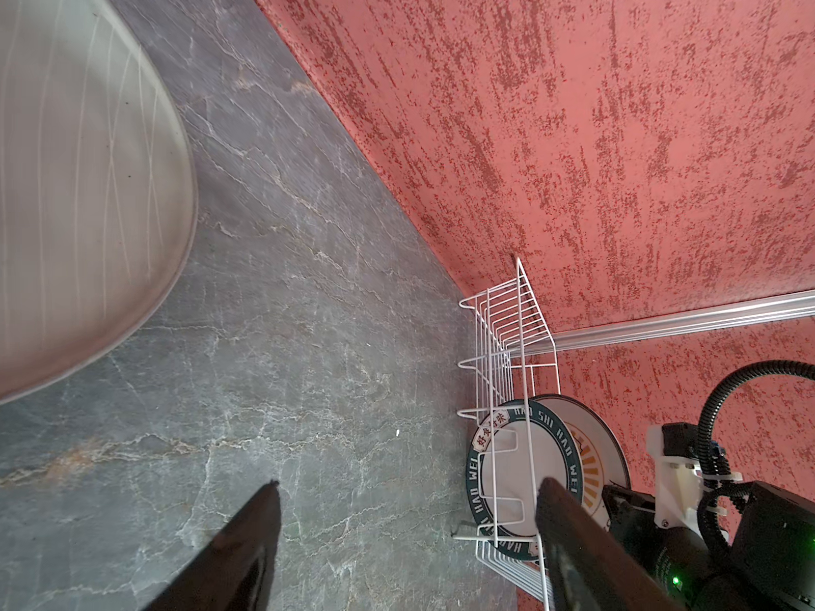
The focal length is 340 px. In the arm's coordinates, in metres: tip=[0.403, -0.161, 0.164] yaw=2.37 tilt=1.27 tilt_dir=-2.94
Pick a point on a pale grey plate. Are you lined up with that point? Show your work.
Pale grey plate: at (30, 185)
Spot straight below the gripper: (117, 496)
Error right in the image ≈ -0.071 m
Error up in the image ≈ 0.118 m
Image right, in the arm's axes = (cos(yaw), sin(yaw)) = (cos(2.37), sin(2.37)) = (-0.717, 0.697)
Image up, in the arm's axes = (-sin(yaw), cos(yaw)) = (-0.697, -0.717)
Move = error right · image right + error up · image up = -0.071 · (-0.717, 0.697) + 0.118 · (-0.697, -0.717) = (-0.031, -0.134) m
Goal = tip + move = (0.403, -0.161) + (-0.031, -0.134) = (0.372, -0.295) m
Distance to move = √((-0.031)² + (-0.134)²) = 0.138 m
Lined up (within 0.02 m)? 0.138 ≥ 0.02, so no
